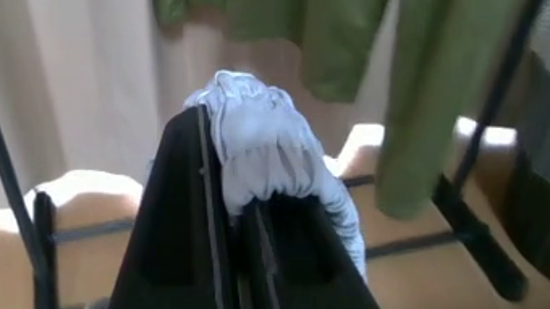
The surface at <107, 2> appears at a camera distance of 701mm.
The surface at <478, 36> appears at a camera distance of 480mm.
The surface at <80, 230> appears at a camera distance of 912mm.
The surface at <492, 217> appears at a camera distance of 1003mm.
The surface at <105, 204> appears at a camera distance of 966mm.
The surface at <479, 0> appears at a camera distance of 462mm.
